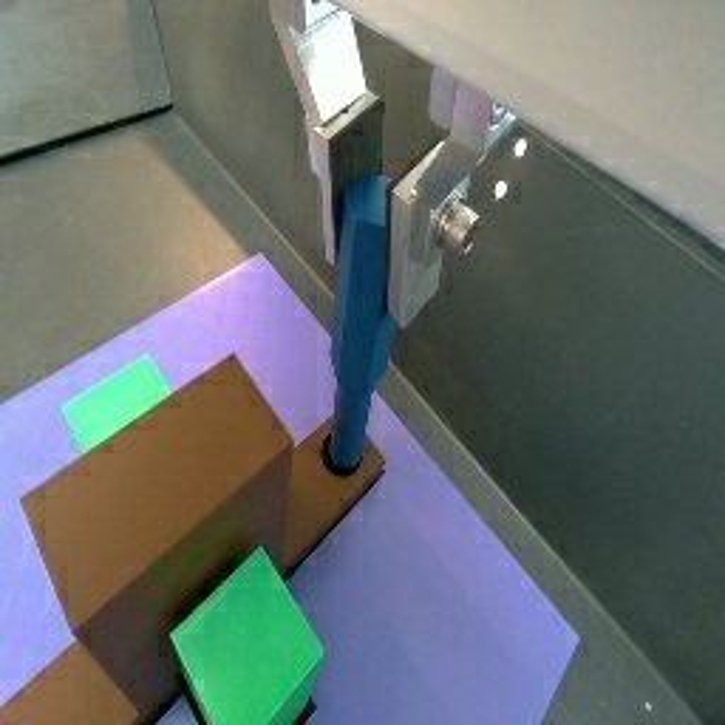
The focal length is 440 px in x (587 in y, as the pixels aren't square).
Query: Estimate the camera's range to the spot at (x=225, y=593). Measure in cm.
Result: 12 centimetres
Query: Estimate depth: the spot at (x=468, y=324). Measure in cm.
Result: 28 centimetres
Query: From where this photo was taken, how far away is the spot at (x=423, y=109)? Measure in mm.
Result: 260 millimetres
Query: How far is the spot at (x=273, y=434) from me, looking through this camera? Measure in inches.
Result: 5 inches
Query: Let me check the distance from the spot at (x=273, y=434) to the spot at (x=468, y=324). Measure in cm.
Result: 18 centimetres
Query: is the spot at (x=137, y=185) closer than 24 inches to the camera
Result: yes
